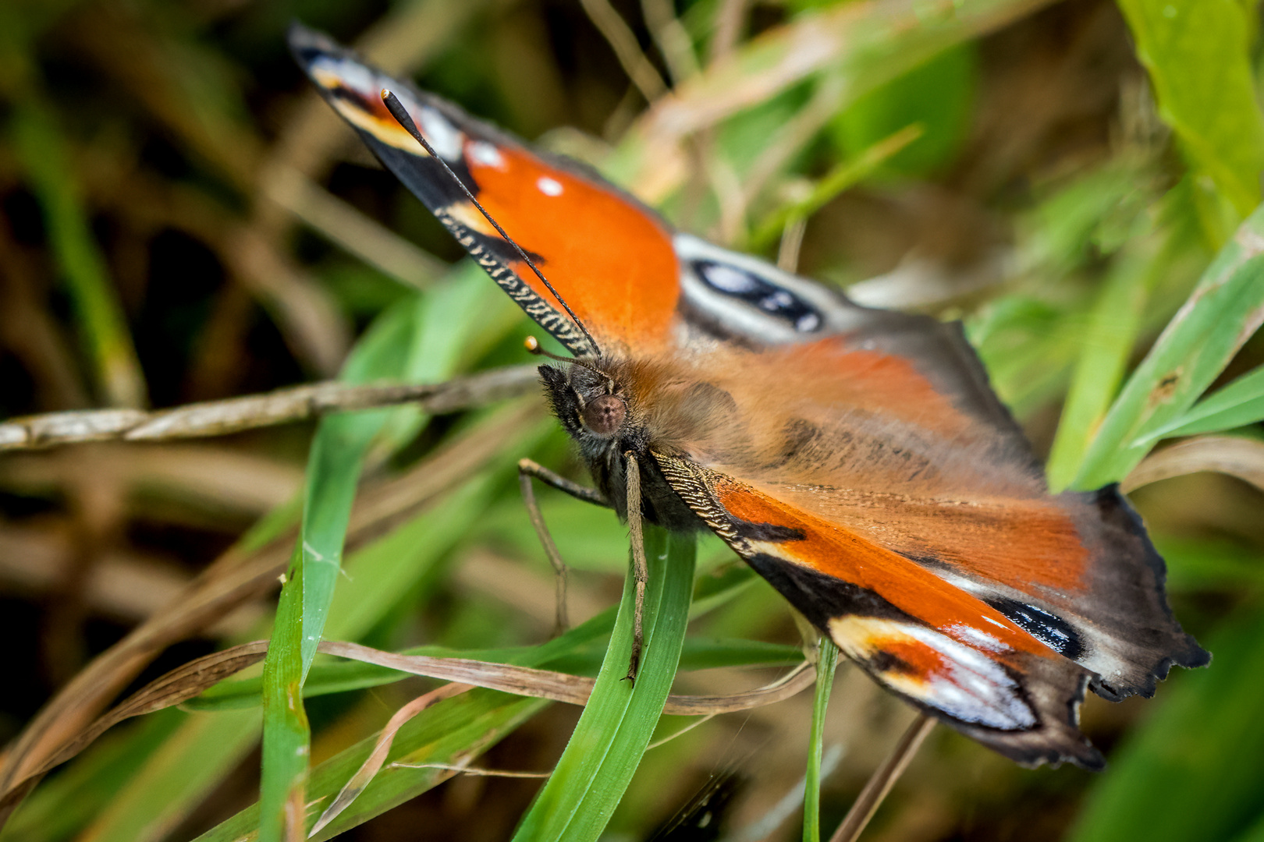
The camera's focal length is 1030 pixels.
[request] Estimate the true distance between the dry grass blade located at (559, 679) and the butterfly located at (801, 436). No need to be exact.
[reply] Around 14 millimetres, point to point.
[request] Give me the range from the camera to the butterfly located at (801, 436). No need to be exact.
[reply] Roughly 43 millimetres from the viewpoint.
